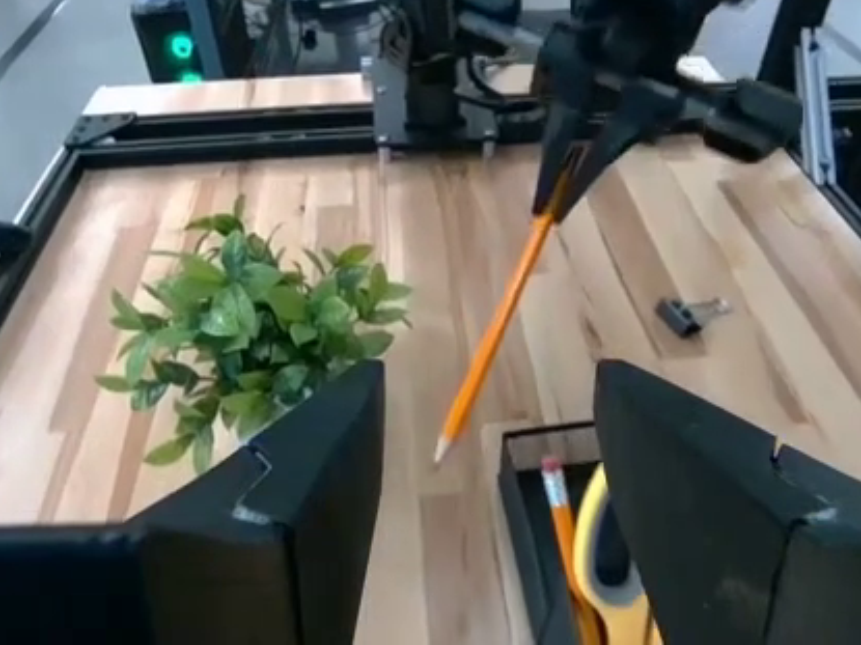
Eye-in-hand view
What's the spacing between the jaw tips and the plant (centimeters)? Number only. 27.6
